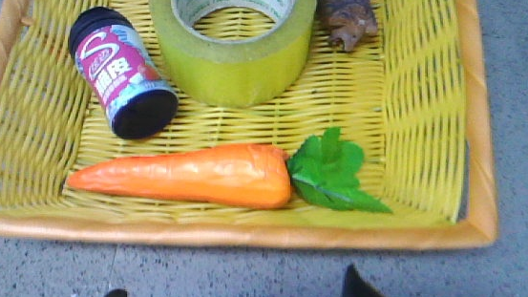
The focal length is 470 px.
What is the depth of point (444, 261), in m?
0.30
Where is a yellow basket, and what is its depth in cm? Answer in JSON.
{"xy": [406, 96], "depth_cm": 31.3}
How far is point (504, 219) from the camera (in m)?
0.31
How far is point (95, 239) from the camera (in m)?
0.24
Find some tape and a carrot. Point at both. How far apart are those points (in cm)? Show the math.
Tape: pixel (244, 73), depth: about 30.0 cm
Carrot: pixel (234, 174), depth: about 27.5 cm
Gap across the image: about 6.6 cm
Depth gap = 30.0 - 27.5 = 2.5 cm
Straight-line distance = sqrt(gap across the image^2 + depth gap^2) = sqrt(6.6^2 + 2.5^2) = 7.1 cm
